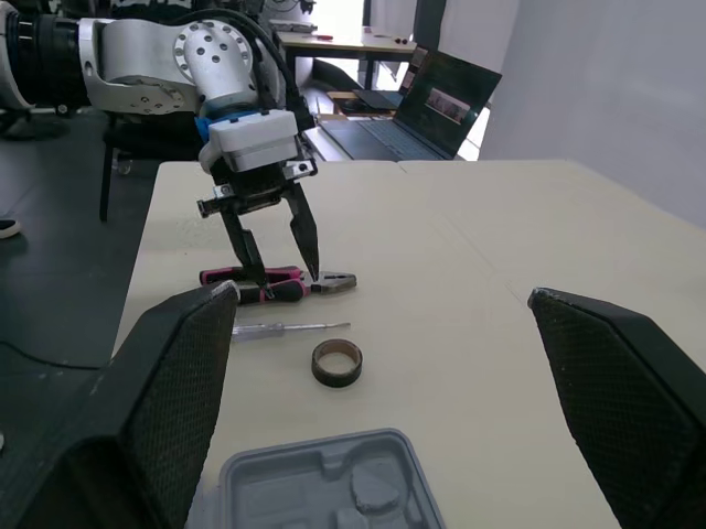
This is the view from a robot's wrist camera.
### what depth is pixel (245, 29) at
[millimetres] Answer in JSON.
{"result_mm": 315}

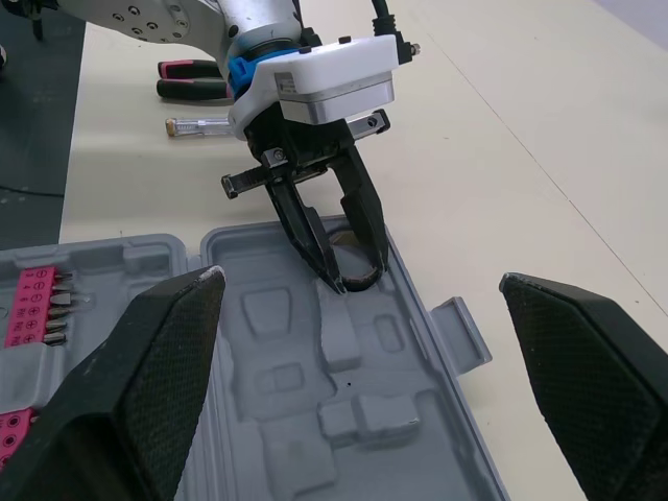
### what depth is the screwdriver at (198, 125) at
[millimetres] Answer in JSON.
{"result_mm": 326}

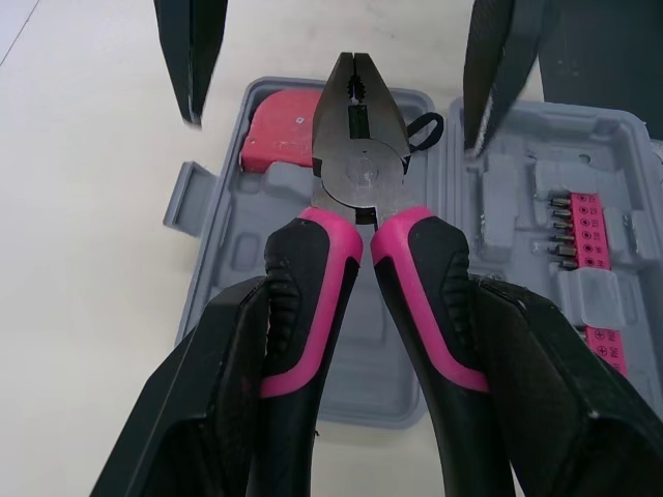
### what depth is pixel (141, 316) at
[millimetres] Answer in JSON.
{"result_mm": 217}

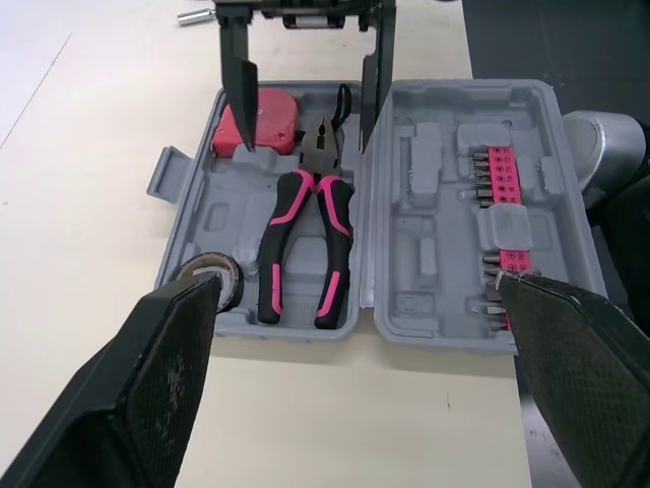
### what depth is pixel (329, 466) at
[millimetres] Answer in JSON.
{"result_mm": 196}

